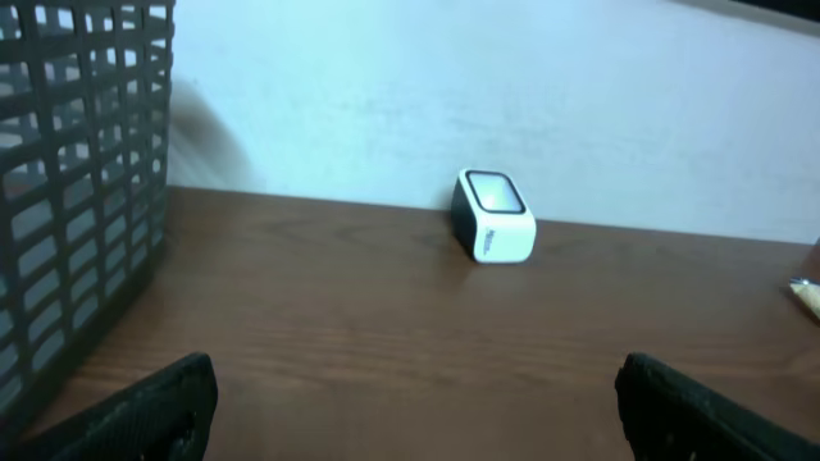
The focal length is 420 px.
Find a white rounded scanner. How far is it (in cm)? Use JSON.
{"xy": [493, 219], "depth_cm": 51.9}
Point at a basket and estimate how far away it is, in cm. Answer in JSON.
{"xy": [83, 49], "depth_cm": 23.1}
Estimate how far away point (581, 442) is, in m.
0.327
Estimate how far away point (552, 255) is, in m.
0.599
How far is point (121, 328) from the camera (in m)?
0.344
